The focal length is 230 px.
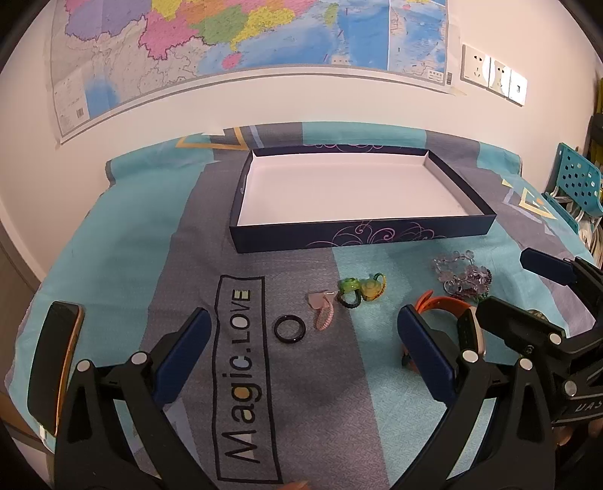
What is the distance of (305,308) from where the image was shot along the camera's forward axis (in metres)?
0.17

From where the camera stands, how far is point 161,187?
319 millimetres

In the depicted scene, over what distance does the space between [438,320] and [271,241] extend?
0.515 feet

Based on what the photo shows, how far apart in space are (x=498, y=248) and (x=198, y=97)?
52.1cm

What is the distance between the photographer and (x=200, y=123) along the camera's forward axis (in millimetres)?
363

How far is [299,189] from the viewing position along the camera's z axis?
28.7cm

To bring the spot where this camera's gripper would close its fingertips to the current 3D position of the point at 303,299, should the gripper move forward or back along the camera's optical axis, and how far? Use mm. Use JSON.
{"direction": "forward", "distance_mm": 46}

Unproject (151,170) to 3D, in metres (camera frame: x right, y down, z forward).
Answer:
(-0.307, -0.147, 0.378)

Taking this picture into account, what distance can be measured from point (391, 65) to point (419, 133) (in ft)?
0.49

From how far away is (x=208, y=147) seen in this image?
38.0 cm

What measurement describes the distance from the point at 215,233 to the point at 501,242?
0.34 m

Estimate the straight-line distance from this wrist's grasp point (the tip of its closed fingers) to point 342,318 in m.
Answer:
0.05

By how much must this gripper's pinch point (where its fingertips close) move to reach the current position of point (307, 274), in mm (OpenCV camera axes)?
(4, -8, 63)

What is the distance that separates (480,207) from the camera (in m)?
0.23

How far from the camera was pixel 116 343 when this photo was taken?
0.13 metres

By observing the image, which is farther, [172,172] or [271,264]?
[172,172]

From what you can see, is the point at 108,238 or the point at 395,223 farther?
the point at 108,238

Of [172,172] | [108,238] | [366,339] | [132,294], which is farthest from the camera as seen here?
[172,172]

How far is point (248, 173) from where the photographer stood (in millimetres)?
289

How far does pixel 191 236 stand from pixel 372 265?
18.5 cm

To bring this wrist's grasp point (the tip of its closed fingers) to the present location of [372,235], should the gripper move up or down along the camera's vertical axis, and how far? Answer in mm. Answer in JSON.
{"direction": "up", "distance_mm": 42}

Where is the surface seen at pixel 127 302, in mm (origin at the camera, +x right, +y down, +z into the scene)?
(-164, 55, 165)

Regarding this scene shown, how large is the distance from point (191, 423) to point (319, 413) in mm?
83

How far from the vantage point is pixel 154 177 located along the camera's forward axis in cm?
35.3

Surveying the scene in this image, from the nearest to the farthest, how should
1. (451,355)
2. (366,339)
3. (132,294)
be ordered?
1. (451,355)
2. (366,339)
3. (132,294)

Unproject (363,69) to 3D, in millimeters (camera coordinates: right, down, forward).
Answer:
(108, -311, 320)

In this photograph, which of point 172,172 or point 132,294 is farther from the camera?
point 172,172
